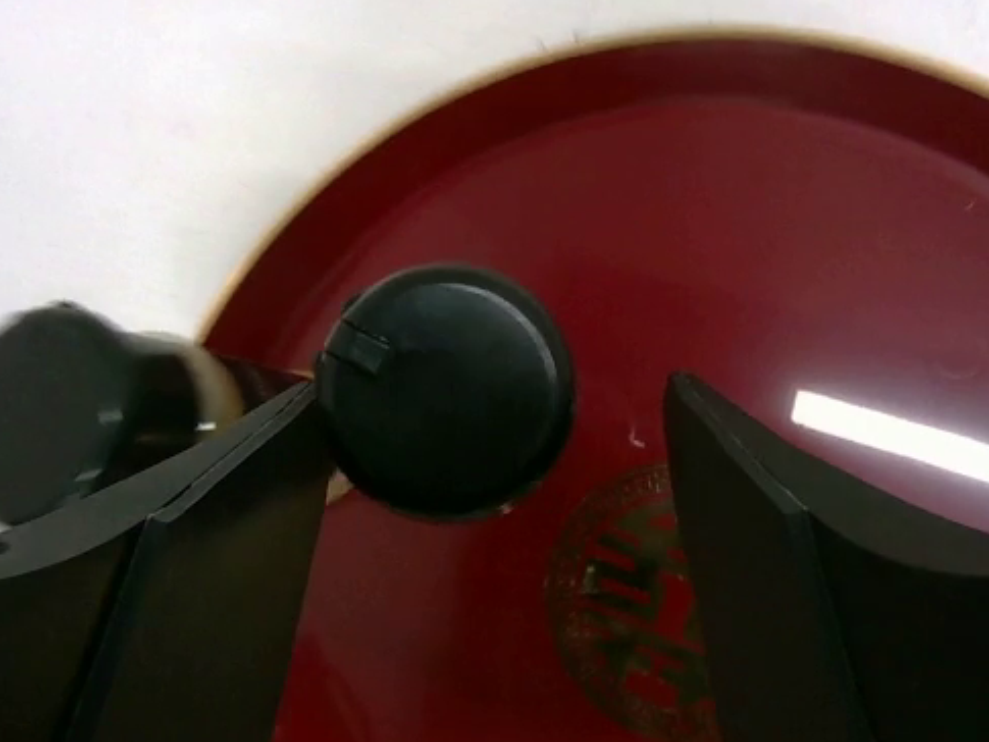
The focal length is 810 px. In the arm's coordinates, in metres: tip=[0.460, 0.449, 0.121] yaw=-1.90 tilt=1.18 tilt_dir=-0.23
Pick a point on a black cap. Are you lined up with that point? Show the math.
Black cap: pixel (445, 376)
Spot straight below the gripper: (496, 396)
Error right in the image: about -0.003 m
Error up in the image: about 0.000 m
Image right, in the arm's axes = (cos(yaw), sin(yaw)) = (cos(-1.90), sin(-1.90)) = (-0.323, -0.946)
Image up, in the arm's axes = (-sin(yaw), cos(yaw)) = (0.946, -0.323)
Move = error right * image right + error up * image up = -0.003 * (-0.323, -0.946) + 0.000 * (0.946, -0.323) = (0.001, 0.003) m
Goal = tip + move = (0.460, 0.449) + (0.001, 0.003) = (0.461, 0.452) m
Length of the move = sqrt(0.001^2 + 0.003^2) = 0.003 m
Lined up (within 0.02 m)? 0.003 < 0.02, so yes
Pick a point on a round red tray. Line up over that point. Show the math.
Round red tray: pixel (839, 233)
Spot straight below the gripper: (496, 396)
Error right in the image: about 0.076 m
Error up in the image: about 0.055 m
Image right, in the arm's axes = (cos(yaw), sin(yaw)) = (cos(-1.90), sin(-1.90)) = (-0.323, -0.946)
Image up, in the arm's axes = (-sin(yaw), cos(yaw)) = (0.946, -0.323)
Move = error right * image right + error up * image up = 0.076 * (-0.323, -0.946) + 0.055 * (0.946, -0.323) = (0.027, -0.090) m
Goal = tip + move = (0.460, 0.449) + (0.027, -0.090) = (0.487, 0.359) m
Length of the move = sqrt(0.027^2 + (-0.090)^2) = 0.094 m
Already lined up (within 0.02 m)? 0.094 >= 0.02, so no
